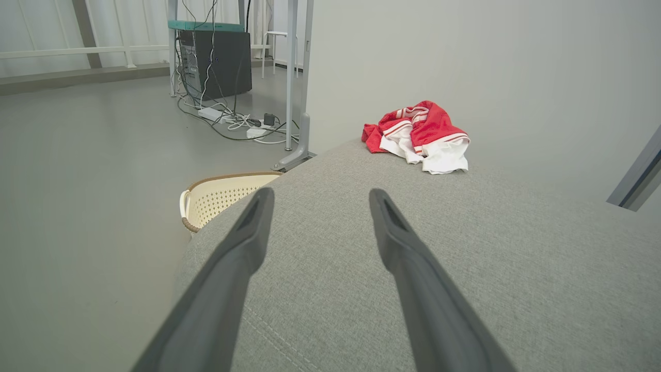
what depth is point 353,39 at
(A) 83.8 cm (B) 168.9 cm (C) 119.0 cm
(A)
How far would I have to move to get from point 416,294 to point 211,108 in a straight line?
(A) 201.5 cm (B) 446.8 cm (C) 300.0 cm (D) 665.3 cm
(A)
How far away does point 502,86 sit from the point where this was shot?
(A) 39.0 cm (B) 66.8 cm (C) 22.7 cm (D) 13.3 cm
(B)
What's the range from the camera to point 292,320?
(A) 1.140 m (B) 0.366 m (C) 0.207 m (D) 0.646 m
(C)
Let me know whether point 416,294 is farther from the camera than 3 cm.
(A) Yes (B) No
(A)
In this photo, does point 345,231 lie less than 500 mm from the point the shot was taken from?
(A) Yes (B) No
(A)
